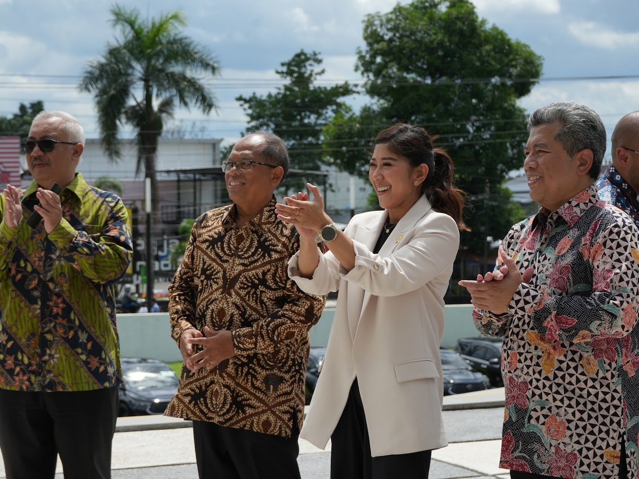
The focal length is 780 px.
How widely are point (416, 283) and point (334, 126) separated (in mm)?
28483

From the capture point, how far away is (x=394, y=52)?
1176 inches

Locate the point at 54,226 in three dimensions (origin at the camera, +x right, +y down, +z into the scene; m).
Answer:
(-1.15, -0.05, 3.38)

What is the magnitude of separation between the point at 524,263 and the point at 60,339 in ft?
6.79

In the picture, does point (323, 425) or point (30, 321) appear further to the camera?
point (30, 321)

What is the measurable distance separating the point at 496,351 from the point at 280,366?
15952mm

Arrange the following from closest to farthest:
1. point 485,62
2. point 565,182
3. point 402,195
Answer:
point 565,182, point 402,195, point 485,62

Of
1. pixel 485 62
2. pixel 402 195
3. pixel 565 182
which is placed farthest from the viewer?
pixel 485 62

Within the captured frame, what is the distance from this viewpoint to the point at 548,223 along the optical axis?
2.71 m

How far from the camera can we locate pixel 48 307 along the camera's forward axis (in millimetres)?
3520

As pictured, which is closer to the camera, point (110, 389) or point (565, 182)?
point (565, 182)

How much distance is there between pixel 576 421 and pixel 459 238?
36.6 inches

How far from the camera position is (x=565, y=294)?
100 inches

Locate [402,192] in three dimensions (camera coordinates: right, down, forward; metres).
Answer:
(0.33, -0.19, 3.11)

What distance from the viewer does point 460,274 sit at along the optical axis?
3593 centimetres

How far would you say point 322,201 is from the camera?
8.97 feet

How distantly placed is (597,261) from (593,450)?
0.60 m

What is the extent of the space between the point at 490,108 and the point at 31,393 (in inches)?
1104

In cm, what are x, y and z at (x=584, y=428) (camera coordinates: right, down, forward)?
(85, 61, 250)

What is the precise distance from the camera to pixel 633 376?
8.37 feet

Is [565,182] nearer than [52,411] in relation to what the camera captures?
Yes

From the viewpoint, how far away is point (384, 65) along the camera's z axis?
3014 centimetres

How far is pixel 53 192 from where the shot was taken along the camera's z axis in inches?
135
